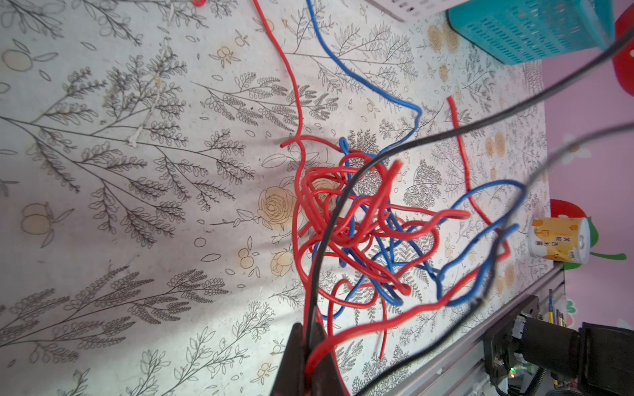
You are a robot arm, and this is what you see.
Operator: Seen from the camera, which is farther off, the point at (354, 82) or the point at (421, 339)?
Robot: the point at (421, 339)
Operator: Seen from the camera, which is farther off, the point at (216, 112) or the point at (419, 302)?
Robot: the point at (419, 302)
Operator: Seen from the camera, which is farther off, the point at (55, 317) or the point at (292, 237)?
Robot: the point at (292, 237)
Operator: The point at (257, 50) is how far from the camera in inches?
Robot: 6.1 in
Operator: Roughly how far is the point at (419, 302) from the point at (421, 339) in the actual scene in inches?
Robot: 1.6 in
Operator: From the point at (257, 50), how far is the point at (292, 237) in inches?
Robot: 5.0 in
